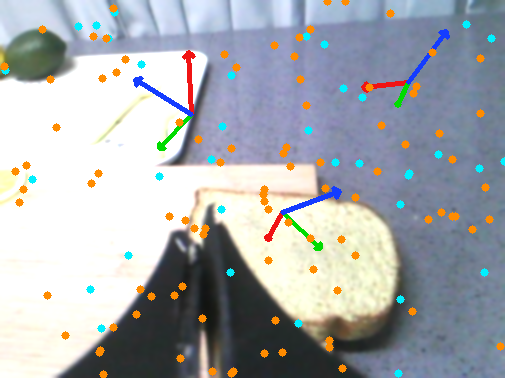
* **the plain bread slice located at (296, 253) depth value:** 32.0 cm.
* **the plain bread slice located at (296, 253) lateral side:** Right.
